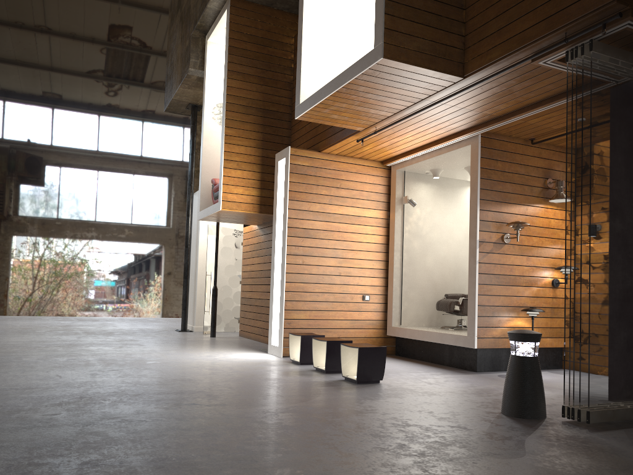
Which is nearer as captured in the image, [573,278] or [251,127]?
[573,278]

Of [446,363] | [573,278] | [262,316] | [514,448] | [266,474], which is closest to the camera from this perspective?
[266,474]

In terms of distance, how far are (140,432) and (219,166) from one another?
24.2ft

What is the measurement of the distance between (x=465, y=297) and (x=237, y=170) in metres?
4.12

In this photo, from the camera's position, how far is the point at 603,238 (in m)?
4.26

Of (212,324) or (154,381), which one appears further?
(212,324)

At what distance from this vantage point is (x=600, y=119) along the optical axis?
169 inches

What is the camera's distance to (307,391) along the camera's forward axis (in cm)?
521

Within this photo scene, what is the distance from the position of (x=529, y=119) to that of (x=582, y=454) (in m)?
4.27

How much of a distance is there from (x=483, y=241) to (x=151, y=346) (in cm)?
541

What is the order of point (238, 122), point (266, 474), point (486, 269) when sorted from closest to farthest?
point (266, 474) → point (486, 269) → point (238, 122)

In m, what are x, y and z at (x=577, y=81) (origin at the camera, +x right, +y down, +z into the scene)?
(2.10, -1.47, 4.39)

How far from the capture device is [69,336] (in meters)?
9.97

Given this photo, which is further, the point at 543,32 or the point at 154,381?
the point at 154,381

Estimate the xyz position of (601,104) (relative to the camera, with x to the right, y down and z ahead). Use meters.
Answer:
(2.24, -1.26, 4.31)

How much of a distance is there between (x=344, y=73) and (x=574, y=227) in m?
2.70

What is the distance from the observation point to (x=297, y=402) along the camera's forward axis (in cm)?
469

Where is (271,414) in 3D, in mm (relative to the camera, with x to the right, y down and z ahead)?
(-349, 1145, 4204)

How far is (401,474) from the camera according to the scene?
289cm

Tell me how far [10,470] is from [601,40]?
508 cm

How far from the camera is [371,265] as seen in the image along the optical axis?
28.1 ft

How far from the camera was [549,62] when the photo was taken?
15.5 feet

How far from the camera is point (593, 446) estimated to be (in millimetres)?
3569
